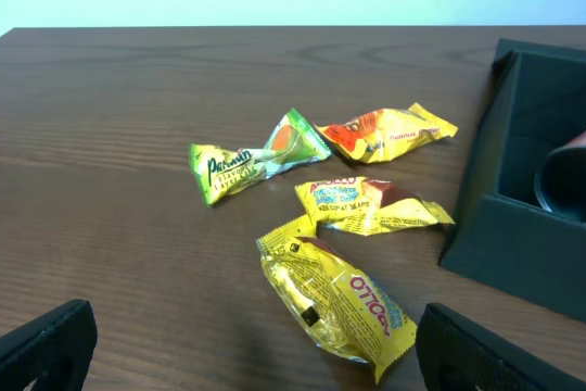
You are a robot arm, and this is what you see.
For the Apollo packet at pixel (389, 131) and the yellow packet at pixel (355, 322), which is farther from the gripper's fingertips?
the Apollo packet
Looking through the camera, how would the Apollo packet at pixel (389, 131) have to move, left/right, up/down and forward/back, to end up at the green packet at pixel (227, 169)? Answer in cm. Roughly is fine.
left by 14 centimetres / down by 4 centimetres / back by 2 centimetres
